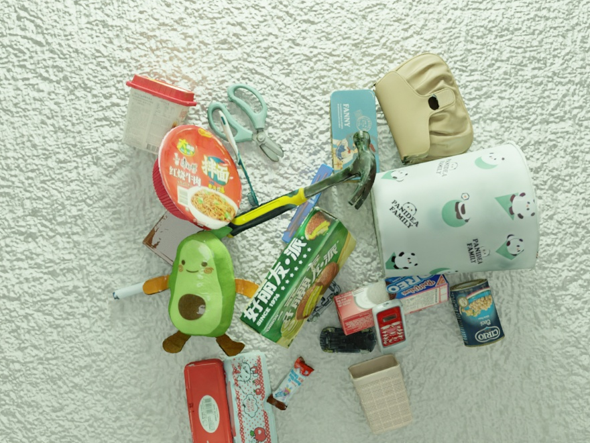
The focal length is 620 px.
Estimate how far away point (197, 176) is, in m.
1.067
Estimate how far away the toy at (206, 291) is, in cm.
110.7
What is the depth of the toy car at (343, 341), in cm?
115.0
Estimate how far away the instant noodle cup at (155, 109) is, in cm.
112.3
